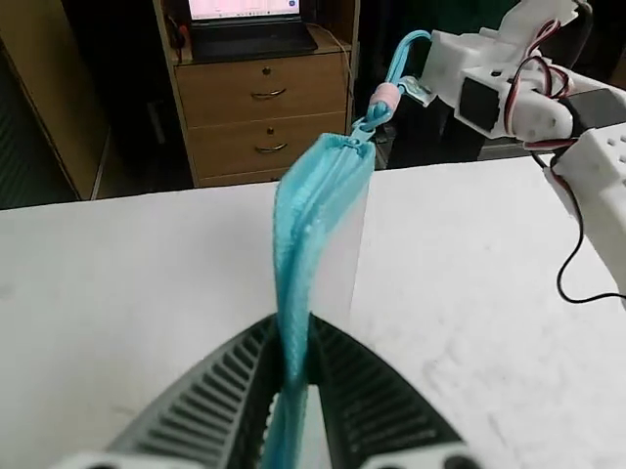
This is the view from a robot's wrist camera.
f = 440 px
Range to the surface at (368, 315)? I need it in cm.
45.4 centimetres
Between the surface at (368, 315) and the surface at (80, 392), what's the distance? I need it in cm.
28.3 centimetres
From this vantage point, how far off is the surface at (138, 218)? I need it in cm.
60.6 centimetres
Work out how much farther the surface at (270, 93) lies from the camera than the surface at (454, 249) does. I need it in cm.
80.9 centimetres
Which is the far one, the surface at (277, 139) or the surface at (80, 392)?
The surface at (277, 139)
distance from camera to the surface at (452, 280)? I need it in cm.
48.4 centimetres
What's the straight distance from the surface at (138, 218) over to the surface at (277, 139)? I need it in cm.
88.4 centimetres
